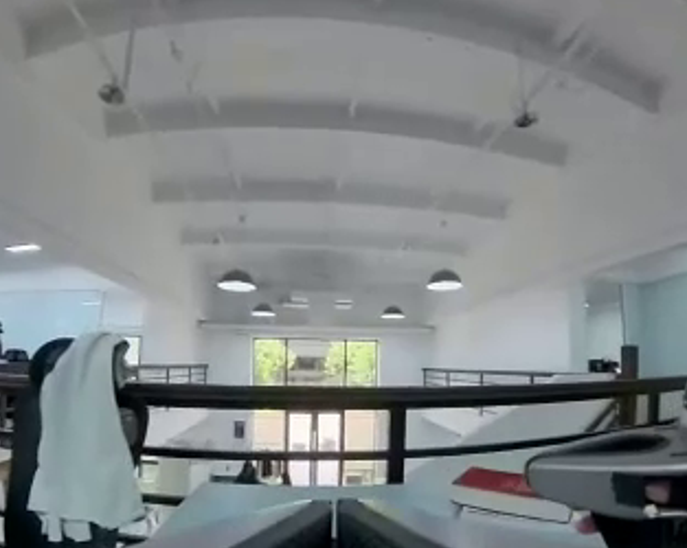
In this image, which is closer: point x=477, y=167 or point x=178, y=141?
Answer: point x=178, y=141
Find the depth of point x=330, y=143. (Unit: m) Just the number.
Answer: 4.20
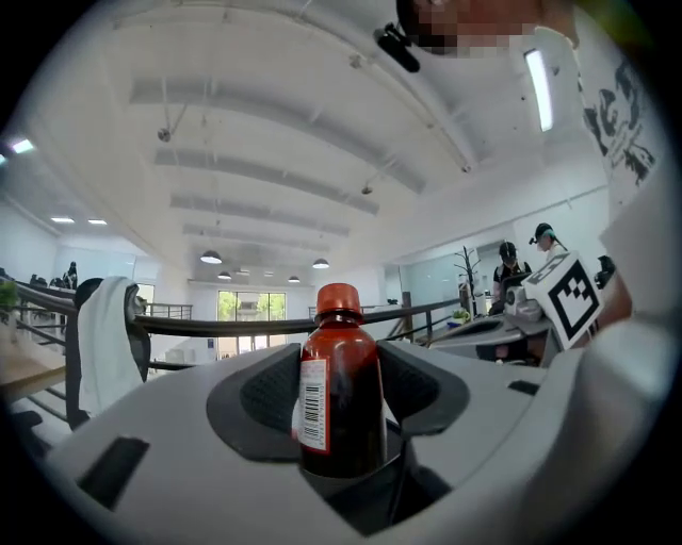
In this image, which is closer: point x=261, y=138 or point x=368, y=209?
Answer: point x=261, y=138
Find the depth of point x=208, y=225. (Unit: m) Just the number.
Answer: 4.18
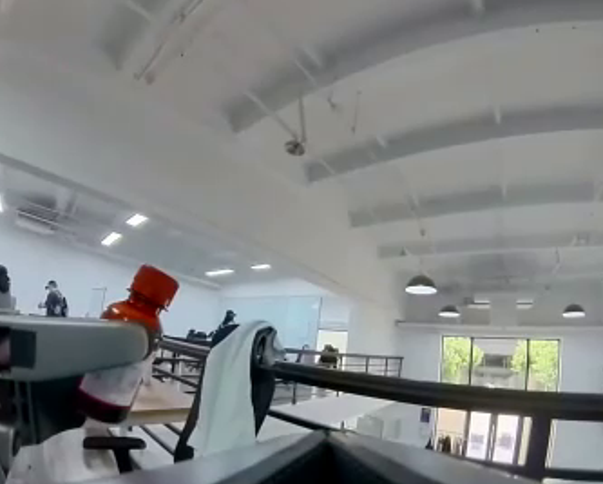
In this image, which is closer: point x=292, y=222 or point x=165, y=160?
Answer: point x=165, y=160
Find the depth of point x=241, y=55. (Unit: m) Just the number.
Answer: 2.64
